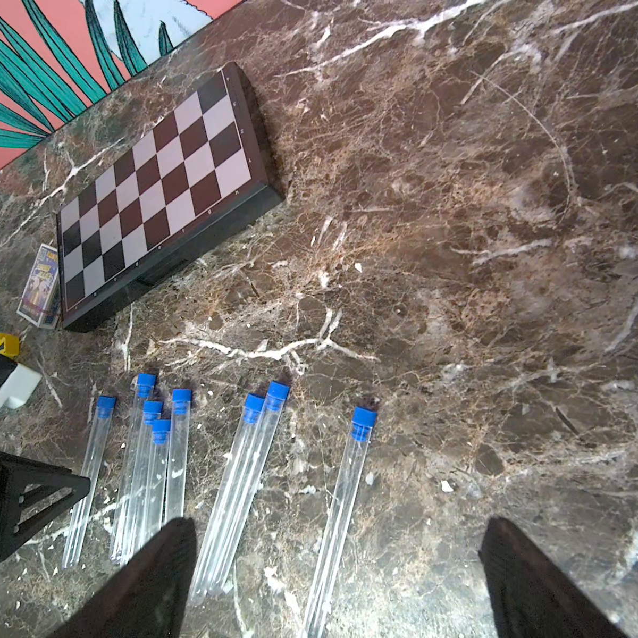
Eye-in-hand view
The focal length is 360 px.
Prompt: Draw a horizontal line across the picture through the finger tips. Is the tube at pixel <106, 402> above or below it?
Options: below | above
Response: above

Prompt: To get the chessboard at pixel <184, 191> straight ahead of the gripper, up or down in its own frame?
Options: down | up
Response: up

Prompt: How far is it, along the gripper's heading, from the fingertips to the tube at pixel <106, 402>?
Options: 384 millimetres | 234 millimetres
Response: 234 millimetres

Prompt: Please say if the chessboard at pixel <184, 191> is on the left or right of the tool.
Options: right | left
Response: left

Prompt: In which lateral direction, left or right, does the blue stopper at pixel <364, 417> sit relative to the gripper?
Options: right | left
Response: right

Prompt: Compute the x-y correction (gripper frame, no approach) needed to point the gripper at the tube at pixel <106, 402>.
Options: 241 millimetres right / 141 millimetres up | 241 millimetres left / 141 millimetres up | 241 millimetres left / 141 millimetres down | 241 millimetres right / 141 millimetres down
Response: 241 millimetres left / 141 millimetres down

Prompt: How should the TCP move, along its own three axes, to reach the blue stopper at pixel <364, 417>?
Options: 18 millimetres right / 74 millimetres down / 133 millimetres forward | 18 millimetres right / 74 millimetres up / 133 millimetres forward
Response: 18 millimetres right / 74 millimetres down / 133 millimetres forward

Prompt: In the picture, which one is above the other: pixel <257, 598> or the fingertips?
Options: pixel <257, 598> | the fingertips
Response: the fingertips

